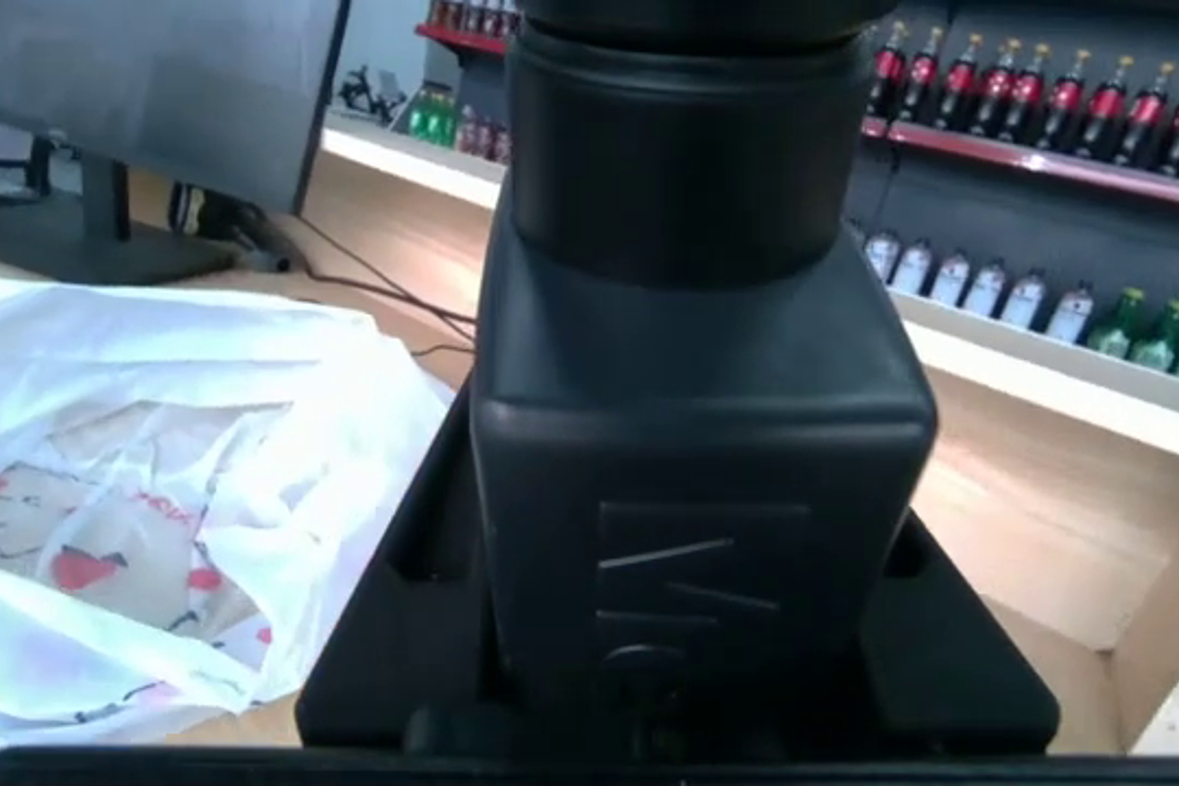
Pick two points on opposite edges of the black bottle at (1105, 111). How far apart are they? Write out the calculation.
Actual span ≈ 22.9 cm
Edges: (1091, 157), (1123, 57)
Span in pixels = √((1123 − 1091)² + (157 − 57)²) = 105 px
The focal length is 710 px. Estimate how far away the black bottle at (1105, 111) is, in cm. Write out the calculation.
Distance = focal length × actual span ÷ span in pixels = 710 × 22.9 ÷ 105 = 154.8 cm
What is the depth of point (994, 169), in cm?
175.7
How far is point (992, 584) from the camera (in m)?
0.477
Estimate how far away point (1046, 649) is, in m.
0.438
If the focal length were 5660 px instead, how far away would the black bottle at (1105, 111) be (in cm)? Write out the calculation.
Distance = focal length × actual span ÷ span in pixels = 5660 × 22.9 ÷ 105 = 1234.4 cm
